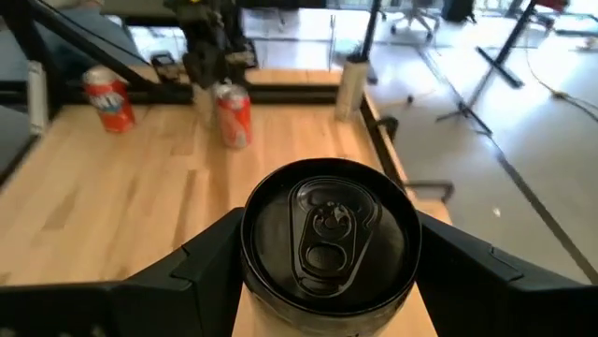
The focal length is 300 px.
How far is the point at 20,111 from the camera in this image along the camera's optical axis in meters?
0.690

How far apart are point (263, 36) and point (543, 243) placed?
9.187ft

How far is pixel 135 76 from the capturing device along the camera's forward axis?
69.7 cm

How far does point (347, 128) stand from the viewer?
2.444 ft

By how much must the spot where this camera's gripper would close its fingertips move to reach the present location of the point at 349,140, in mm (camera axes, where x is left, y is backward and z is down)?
(-95, -606, -83)

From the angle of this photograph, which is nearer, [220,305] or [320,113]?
[220,305]

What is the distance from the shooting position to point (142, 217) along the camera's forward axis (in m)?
0.528

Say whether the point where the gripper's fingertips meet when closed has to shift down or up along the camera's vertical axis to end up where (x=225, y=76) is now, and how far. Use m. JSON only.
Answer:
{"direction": "up", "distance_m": 0.185}

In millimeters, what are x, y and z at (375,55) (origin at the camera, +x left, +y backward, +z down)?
(-679, -2929, -1090)

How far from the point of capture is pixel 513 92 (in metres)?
2.659

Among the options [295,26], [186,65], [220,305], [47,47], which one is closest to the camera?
[220,305]

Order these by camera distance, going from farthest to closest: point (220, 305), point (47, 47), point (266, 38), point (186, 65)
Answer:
point (266, 38) → point (47, 47) → point (186, 65) → point (220, 305)

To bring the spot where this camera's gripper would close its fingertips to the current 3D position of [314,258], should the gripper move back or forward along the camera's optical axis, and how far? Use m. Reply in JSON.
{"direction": "back", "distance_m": 0.022}

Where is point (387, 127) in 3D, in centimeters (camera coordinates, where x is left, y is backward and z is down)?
(-20.0, -73.6, -9.9)

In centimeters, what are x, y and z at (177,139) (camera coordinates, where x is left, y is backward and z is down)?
(28.4, -67.0, -6.3)

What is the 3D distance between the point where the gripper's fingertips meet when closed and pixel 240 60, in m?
0.505

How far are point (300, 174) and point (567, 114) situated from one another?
3228 millimetres

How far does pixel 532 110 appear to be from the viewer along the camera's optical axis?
2462 mm

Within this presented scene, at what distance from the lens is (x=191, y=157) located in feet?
2.085

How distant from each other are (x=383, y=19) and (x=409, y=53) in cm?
74.5

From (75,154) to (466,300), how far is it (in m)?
0.747

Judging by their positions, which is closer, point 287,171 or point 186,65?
point 287,171

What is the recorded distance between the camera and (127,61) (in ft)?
2.595

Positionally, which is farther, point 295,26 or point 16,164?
point 295,26

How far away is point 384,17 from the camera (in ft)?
11.315

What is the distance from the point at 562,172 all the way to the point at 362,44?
1.870 metres

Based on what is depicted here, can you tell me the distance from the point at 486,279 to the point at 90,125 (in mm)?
815
